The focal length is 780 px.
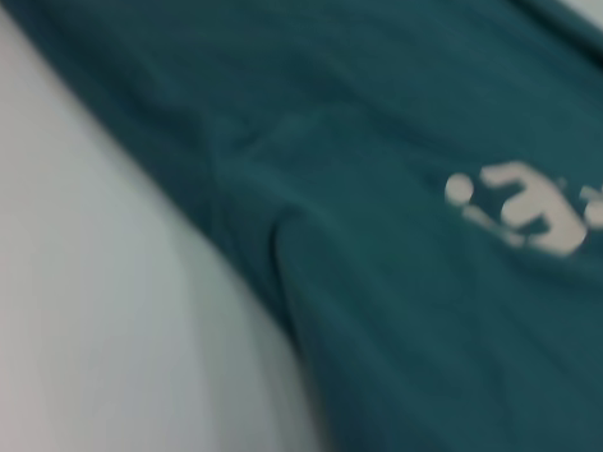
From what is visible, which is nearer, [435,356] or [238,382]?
[238,382]

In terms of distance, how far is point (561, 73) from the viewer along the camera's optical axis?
1.767 feet

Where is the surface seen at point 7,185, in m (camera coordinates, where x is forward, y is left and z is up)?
(0.273, 0.102, 0.014)

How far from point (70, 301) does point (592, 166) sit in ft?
1.03

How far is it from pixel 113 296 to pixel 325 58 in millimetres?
224

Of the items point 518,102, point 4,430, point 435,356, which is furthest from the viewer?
point 518,102

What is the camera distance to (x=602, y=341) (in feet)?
1.05

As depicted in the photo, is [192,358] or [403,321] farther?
[403,321]

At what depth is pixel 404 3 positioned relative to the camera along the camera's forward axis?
21.15 inches

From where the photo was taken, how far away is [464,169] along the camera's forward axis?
15.36 inches

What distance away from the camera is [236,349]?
0.25 metres

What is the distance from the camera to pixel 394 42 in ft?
1.58

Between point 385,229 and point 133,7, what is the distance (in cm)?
17.8

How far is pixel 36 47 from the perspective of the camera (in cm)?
34.2

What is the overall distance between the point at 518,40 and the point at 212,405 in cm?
41.9

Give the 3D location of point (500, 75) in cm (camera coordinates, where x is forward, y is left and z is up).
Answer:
(49.9, -12.7, 9.6)

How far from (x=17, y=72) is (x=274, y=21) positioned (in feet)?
0.54

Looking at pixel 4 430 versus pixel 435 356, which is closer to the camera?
pixel 4 430

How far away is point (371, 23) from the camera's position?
49.1cm

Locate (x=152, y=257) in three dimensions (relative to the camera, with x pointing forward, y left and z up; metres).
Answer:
(0.271, 0.052, -0.011)

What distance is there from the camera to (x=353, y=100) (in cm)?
40.4

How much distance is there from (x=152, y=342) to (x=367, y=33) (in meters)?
0.29

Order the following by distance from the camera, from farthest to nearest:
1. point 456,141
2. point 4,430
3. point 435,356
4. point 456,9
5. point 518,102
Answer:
point 456,9 → point 518,102 → point 456,141 → point 435,356 → point 4,430
